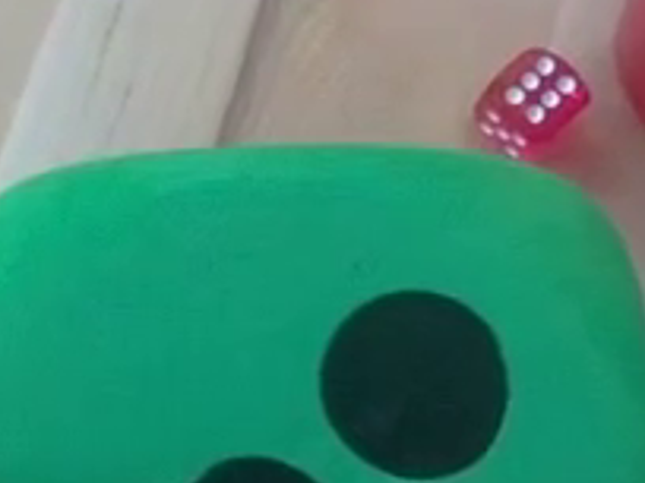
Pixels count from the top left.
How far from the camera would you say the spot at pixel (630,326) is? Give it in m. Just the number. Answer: 0.101
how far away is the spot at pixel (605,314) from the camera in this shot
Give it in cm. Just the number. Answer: 10.0
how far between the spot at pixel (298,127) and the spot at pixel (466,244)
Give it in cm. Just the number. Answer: 8.9
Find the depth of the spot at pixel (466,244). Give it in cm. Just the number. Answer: 9.9
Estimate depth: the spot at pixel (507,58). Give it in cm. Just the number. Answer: 18.7
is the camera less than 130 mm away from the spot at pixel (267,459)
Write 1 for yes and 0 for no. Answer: 1
